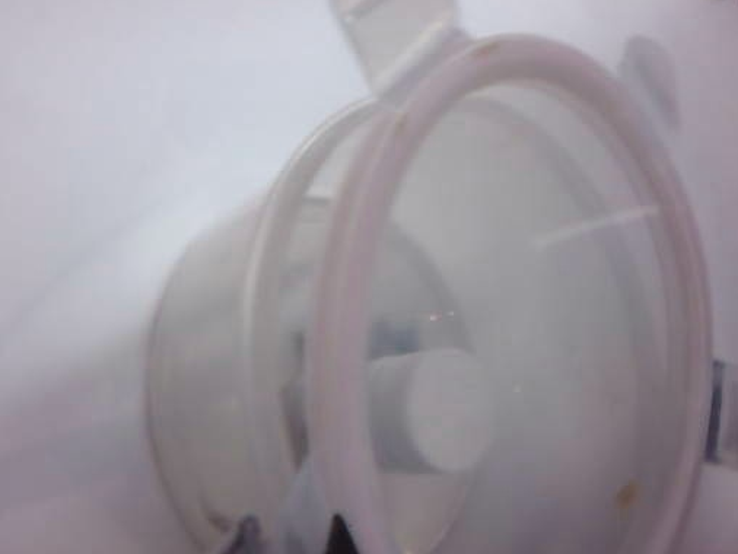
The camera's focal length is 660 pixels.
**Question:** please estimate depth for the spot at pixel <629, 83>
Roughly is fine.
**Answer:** I'd say 0.45 meters.

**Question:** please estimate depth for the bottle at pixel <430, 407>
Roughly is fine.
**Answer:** I'd say 0.17 meters.

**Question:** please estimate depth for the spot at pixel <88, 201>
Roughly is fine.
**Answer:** I'd say 0.19 meters.

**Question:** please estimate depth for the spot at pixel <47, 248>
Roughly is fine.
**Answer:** I'd say 0.18 meters.

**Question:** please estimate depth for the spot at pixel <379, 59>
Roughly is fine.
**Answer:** I'd say 0.28 meters.

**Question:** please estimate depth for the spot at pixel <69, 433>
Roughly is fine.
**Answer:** I'd say 0.17 meters.

